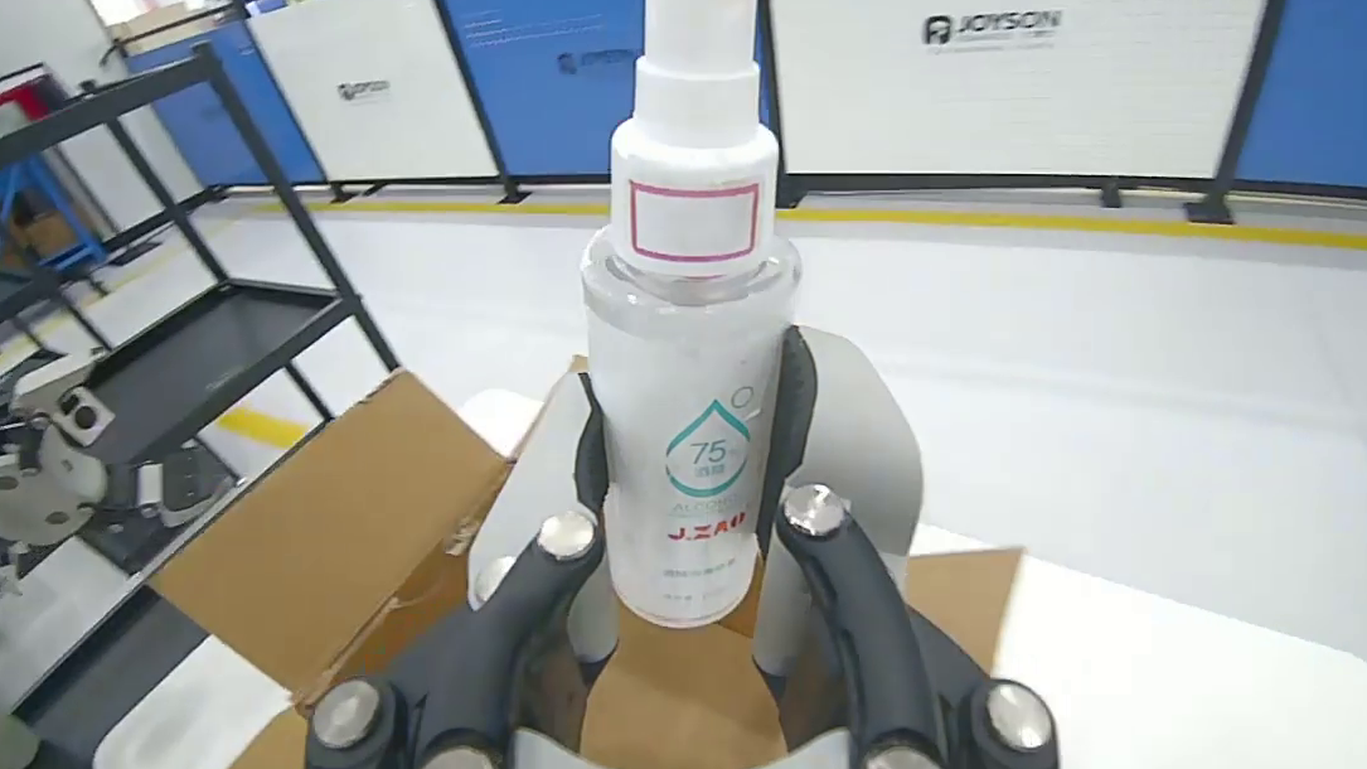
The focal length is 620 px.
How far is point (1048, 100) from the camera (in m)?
1.96
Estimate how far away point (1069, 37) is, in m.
1.82
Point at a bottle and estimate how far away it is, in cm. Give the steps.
Location: (692, 280)
Opposite edges: (583, 283), (798, 283)
Size in the image = 798 - 583 = 215 px
Actual size: about 3.4 cm
Depth = focal length * actual size / size in the image = 620 * 3.4 / 215 = 9.8 cm
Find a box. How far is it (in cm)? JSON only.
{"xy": [339, 557], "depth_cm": 43.8}
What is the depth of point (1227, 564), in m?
1.10
